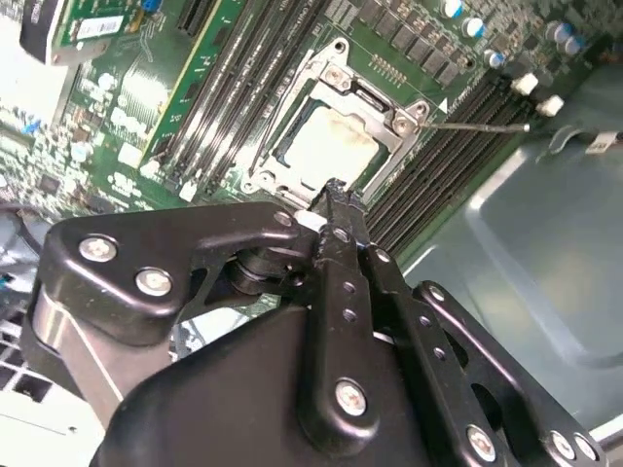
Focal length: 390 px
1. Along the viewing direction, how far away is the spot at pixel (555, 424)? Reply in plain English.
That's 8.4cm.
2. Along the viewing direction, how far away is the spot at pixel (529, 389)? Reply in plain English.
That's 9.2cm.
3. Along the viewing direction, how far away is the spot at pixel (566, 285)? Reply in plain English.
That's 16.3cm.
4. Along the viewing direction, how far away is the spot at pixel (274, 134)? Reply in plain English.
That's 21.8cm.
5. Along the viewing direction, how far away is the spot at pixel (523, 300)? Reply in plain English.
That's 17.7cm.
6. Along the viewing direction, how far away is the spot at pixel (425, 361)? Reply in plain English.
That's 7.9cm.
